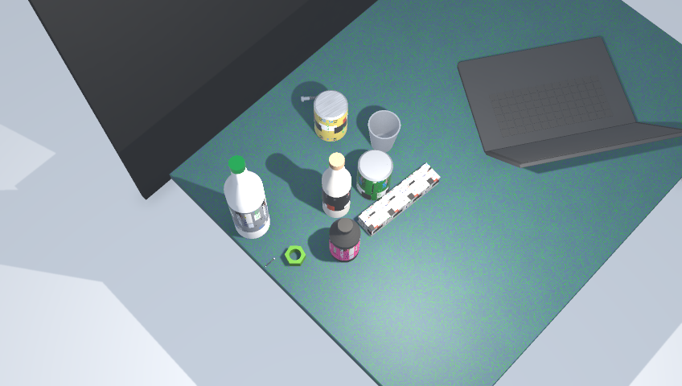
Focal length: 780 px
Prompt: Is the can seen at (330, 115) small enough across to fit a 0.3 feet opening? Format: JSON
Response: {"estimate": true}

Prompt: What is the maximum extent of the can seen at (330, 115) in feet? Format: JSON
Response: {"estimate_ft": 0.4}

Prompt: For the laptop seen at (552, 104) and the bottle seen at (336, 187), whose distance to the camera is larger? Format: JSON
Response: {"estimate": "laptop"}

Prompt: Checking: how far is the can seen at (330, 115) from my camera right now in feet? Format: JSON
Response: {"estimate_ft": 5.4}

